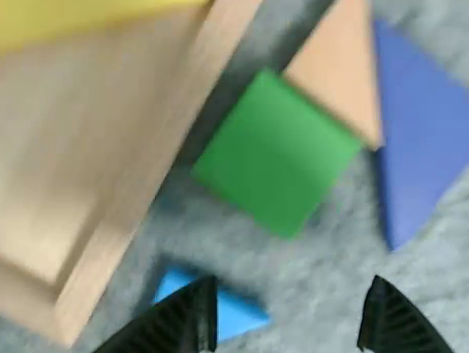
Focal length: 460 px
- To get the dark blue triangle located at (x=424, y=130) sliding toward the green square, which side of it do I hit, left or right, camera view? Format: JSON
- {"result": "right"}
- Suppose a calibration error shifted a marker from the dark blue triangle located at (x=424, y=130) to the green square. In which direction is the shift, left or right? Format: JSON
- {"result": "left"}
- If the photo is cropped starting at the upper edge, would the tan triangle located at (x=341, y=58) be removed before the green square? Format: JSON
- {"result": "yes"}
